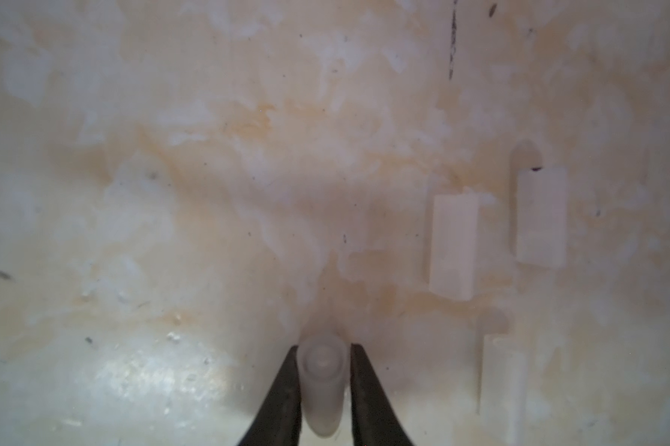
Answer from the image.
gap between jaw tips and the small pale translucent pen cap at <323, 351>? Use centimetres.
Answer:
0.8 cm
